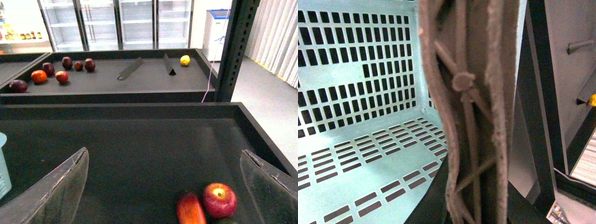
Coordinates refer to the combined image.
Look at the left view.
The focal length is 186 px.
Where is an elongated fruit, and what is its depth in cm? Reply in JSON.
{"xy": [191, 211], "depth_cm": 42.2}
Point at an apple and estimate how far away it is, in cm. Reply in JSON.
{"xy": [218, 200], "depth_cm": 43.2}
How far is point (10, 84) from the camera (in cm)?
97.0
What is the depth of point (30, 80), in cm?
114.3
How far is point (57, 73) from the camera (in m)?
1.092
